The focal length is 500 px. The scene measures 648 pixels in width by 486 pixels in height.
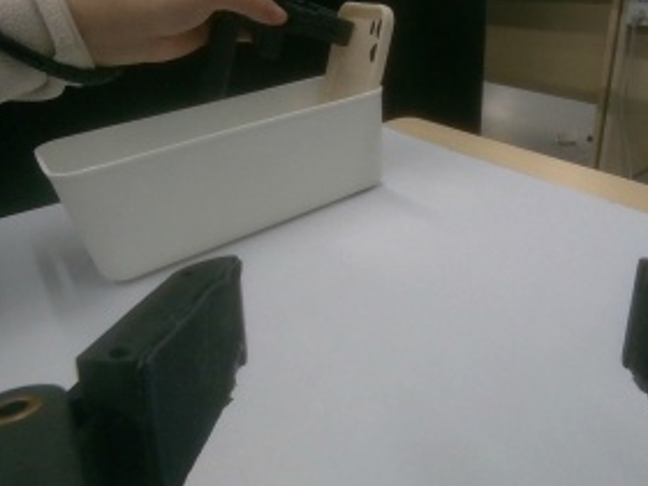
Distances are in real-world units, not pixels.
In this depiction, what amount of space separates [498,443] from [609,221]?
0.24 meters

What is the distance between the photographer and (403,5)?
1.15 m

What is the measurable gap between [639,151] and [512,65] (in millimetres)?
587

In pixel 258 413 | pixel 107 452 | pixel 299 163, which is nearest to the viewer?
pixel 107 452

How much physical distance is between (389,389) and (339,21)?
34.4cm

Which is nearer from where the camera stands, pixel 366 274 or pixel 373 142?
pixel 366 274

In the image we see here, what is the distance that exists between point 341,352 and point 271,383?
0.142 ft

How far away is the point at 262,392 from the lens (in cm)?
28.3

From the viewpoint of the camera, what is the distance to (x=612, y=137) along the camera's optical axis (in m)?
1.66

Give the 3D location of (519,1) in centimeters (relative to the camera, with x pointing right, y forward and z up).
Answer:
(69.4, 171.6, 86.0)

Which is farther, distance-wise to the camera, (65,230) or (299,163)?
(65,230)

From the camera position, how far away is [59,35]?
1.215 feet

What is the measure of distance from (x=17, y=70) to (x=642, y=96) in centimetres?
170.5

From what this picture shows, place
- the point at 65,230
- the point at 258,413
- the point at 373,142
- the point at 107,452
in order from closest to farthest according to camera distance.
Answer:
1. the point at 107,452
2. the point at 258,413
3. the point at 373,142
4. the point at 65,230

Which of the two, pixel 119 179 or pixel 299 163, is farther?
pixel 299 163

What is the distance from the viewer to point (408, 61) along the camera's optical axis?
4.021ft

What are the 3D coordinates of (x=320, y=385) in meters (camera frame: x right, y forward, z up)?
(-0.001, 0.280, -0.079)

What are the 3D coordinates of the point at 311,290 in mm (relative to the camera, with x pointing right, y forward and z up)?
(-8, 361, -34)

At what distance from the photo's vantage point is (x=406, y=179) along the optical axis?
1.651ft

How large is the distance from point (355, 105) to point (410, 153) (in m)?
0.15

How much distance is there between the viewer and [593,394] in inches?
9.51

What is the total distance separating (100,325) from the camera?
0.36 meters

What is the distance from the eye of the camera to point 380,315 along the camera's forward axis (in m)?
0.32
